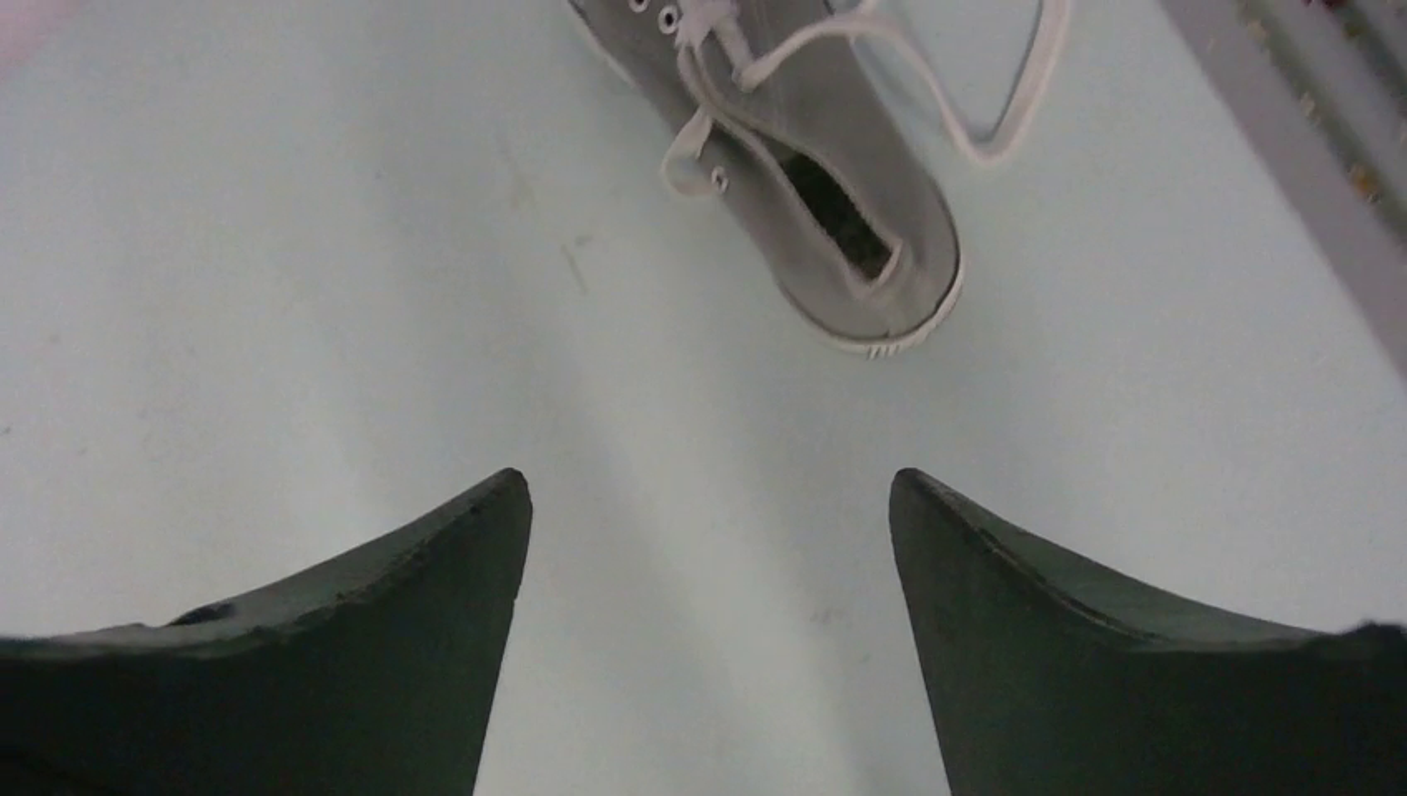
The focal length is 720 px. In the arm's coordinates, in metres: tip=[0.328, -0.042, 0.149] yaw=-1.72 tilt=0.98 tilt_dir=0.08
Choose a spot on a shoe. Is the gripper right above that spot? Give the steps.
Shoe: at (788, 145)
Going straight down, the gripper lands at: (828, 462)
Offset right in the image ≈ 0.001 m
Offset up in the image ≈ 0.104 m
Image right, in the arm's axes = (cos(yaw), sin(yaw)) = (cos(-1.72), sin(-1.72)) = (-0.149, -0.989)
Image up, in the arm's axes = (-sin(yaw), cos(yaw)) = (0.989, -0.149)
Move = offset right × image right + offset up × image up = 0.001 × (-0.149, -0.989) + 0.104 × (0.989, -0.149) = (0.103, -0.016) m
Goal = tip + move = (0.328, -0.042) + (0.103, -0.016) = (0.431, -0.058) m
Distance to move = √(0.103² + (-0.016)²) = 0.104 m
Lined up (within 0.02 m)? 0.104 ≥ 0.02, so no
